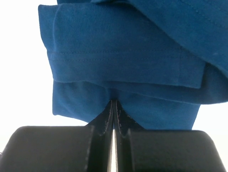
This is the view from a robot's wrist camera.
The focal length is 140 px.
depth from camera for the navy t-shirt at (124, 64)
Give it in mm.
It's 111 mm away.
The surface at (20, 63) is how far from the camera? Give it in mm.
It's roughly 190 mm from the lens.
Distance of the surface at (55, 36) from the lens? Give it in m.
The depth is 0.111 m.
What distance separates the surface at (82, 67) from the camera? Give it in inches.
Approximately 4.6 in.
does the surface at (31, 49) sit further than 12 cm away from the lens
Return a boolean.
True
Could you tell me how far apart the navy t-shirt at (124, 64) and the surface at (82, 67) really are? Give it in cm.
roughly 3.6 cm
